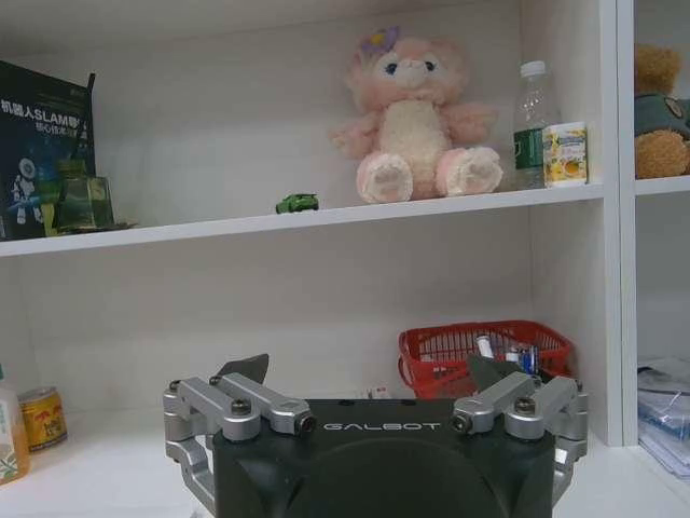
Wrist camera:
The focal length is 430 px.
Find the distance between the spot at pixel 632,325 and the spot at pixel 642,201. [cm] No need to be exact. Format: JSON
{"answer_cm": 33}
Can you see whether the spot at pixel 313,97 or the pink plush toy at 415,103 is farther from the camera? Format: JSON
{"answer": "spot at pixel 313,97"}
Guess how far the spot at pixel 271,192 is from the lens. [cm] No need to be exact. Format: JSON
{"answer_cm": 76}
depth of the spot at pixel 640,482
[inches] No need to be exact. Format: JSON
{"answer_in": 19}
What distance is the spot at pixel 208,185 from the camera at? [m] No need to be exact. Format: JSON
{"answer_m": 0.77}
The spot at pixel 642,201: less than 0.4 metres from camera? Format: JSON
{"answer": false}
